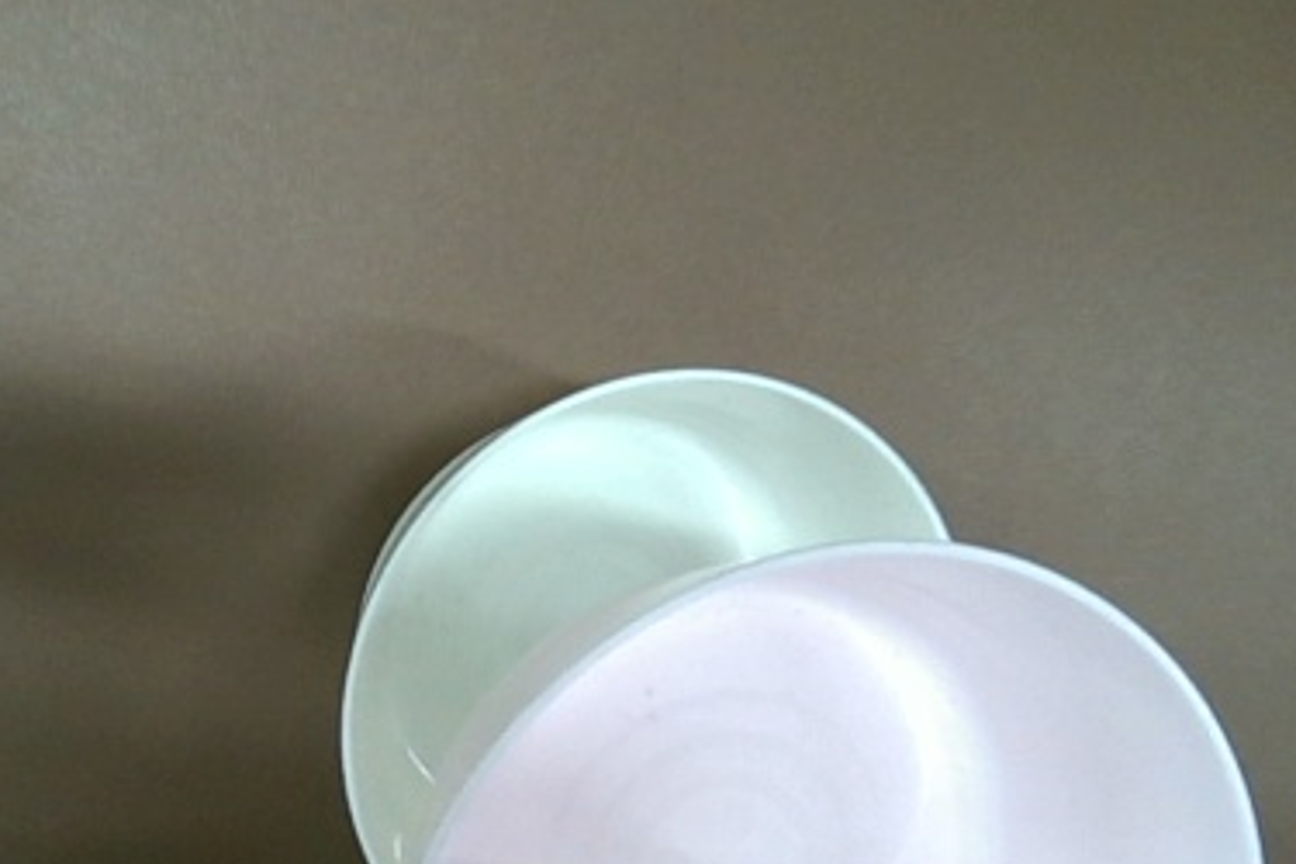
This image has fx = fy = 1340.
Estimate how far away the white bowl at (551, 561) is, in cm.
26.3
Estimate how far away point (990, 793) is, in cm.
19.6
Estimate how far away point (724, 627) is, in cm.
19.5
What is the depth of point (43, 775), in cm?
25.1
